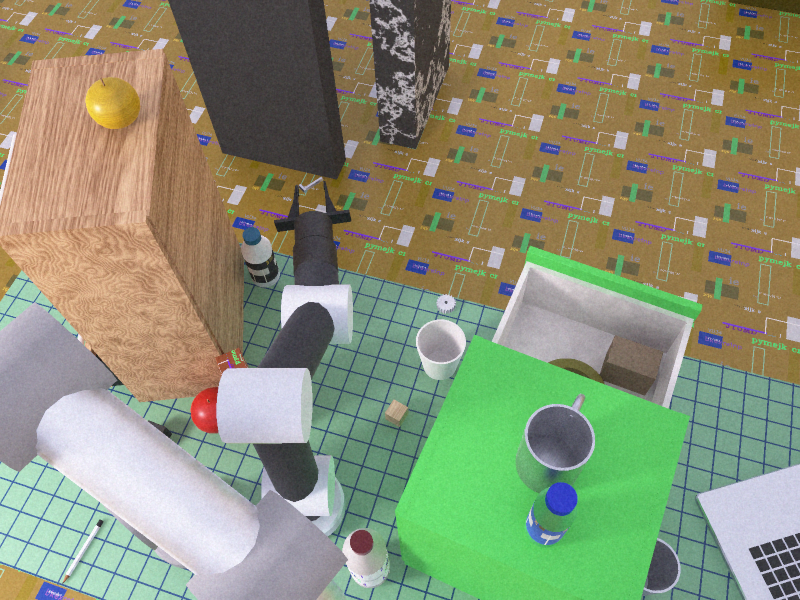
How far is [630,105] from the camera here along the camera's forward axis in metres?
2.445

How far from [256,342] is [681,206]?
1505 mm

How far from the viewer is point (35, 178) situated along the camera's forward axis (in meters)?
0.858

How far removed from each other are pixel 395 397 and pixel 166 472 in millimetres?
659

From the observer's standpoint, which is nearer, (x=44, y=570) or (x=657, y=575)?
(x=657, y=575)

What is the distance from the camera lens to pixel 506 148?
7.759ft

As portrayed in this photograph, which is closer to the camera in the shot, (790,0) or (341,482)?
(341,482)

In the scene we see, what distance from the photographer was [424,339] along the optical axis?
1215 millimetres

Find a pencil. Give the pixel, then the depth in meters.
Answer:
[83,550], 1.108 meters

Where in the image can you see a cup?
(440, 348)

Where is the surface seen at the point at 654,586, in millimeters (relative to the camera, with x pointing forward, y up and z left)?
(1028, -407, -362)

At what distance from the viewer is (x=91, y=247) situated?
0.851 meters

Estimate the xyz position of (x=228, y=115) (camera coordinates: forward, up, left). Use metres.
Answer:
(2.209, 0.563, 0.523)

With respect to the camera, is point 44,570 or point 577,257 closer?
point 44,570

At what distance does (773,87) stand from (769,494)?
1836mm

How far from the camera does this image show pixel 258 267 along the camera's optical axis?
4.223 feet

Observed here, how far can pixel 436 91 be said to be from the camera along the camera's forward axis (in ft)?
8.059

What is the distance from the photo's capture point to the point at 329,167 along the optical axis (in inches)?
89.49

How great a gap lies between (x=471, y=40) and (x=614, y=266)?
1052 mm
